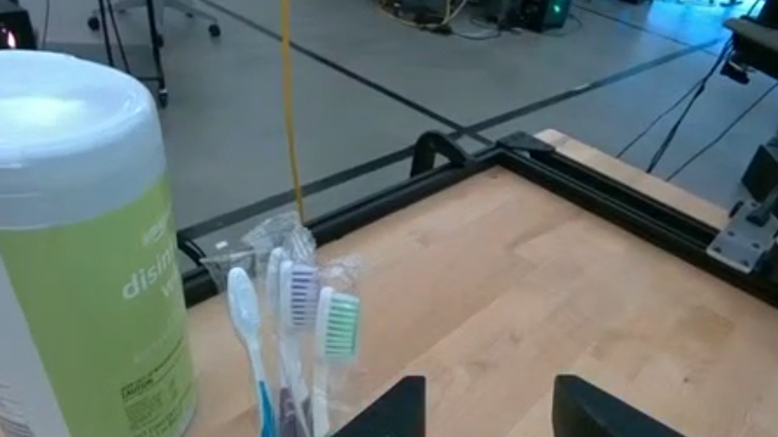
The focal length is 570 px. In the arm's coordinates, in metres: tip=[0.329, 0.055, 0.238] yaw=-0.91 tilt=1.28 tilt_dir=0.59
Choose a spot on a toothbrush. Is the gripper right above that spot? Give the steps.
Toothbrush: pixel (242, 291)
Where the gripper would land: below the image
Offset right in the image: about -0.080 m
Offset up in the image: about 0.130 m
Image right, in the arm's axes = (cos(yaw), sin(yaw)) = (cos(-0.91), sin(-0.91)) = (0.614, -0.790)
Image up, in the arm's axes = (-sin(yaw), cos(yaw)) = (0.790, 0.614)
Move = offset right * image right + offset up * image up = -0.080 * (0.614, -0.790) + 0.130 * (0.790, 0.614) = (0.054, 0.143) m
New position = tip + move = (0.329, 0.055) + (0.054, 0.143) = (0.383, 0.198) m
Distance to move = sqrt(0.054^2 + 0.143^2) = 0.153 m
Lined up (within 0.02 m)? 0.153 >= 0.02, so no
